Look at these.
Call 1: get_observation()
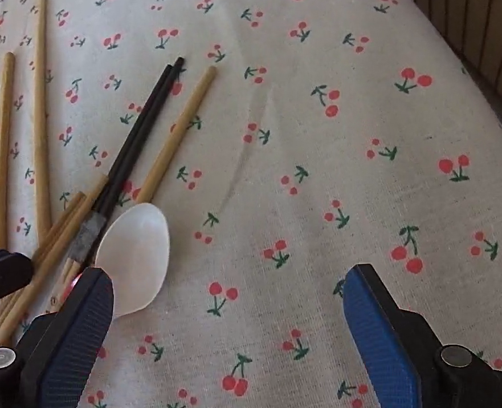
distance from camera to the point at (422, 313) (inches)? Approximately 6.0 inches.
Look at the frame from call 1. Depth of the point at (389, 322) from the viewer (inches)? It's about 3.6 inches away.
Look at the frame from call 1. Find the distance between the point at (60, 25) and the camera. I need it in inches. Roughly 10.7 inches from the viewpoint.
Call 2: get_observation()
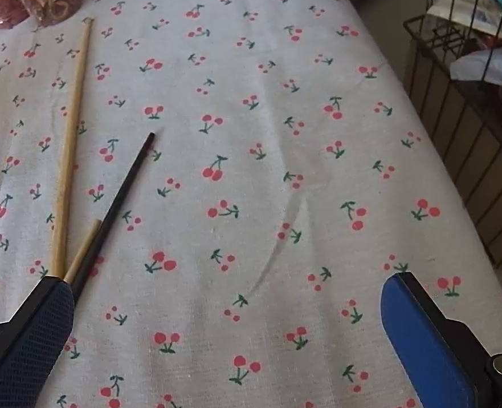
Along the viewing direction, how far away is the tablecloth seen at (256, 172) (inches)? Looks like 9.9 inches.
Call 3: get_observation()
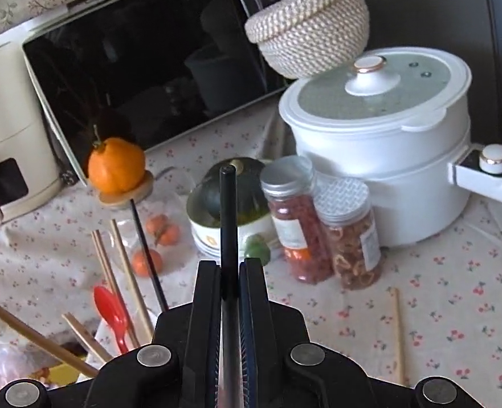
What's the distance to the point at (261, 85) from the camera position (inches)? Its depth is about 27.7 inches.
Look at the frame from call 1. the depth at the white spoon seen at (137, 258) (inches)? 7.7 inches from the camera.
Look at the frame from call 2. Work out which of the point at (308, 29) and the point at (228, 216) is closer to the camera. The point at (228, 216) sits closer.
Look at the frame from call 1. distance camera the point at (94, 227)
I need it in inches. 8.2 inches.
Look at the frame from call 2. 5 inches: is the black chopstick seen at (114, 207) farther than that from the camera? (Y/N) Y
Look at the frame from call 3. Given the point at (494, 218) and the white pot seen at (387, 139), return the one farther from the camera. the point at (494, 218)
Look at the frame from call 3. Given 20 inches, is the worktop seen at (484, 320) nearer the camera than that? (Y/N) Y
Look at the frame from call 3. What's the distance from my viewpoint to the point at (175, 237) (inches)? Roughly 25.3 inches.
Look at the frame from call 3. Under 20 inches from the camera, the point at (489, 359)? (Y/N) Y
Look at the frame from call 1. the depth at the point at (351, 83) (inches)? 7.4 inches, roughly.
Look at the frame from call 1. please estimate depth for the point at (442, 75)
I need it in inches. I'd say 6.9 inches.
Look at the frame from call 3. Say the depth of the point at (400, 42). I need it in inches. 29.1 inches, roughly.
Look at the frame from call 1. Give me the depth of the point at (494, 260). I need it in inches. Roughly 5.8 inches from the viewpoint.
